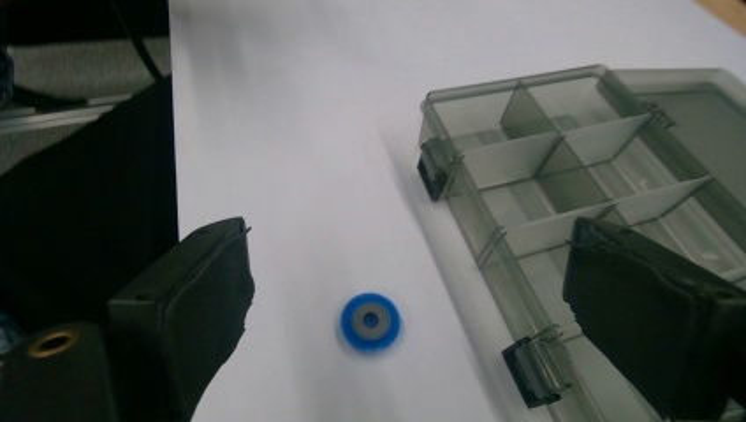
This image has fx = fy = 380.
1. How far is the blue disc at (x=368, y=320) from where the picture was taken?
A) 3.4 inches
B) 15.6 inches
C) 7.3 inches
C
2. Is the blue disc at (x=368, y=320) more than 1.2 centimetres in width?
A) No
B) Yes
B
